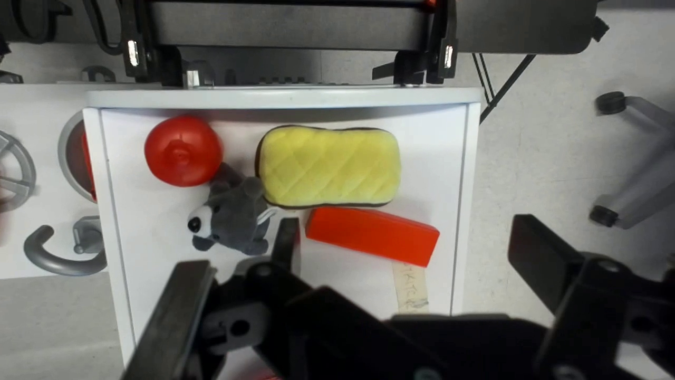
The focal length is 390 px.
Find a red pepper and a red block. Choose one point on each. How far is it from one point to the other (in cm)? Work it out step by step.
Red pepper: pixel (184, 150), depth: about 20.6 cm
Red block: pixel (372, 235), depth: about 26.9 cm
Difference across the image: about 11.8 cm
Depth difference = 26.9 - 20.6 = 6.3 cm
Straight-line distance = sqrt(difference across the image^2 + depth difference^2) = sqrt(11.8^2 + 6.3^2) = 13.4 cm
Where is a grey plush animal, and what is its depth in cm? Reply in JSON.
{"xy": [232, 219], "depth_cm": 21.5}
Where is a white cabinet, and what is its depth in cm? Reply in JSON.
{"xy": [137, 246], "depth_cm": 26.0}
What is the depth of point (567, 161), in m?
1.25
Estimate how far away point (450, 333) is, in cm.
9.1
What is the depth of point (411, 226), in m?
0.27
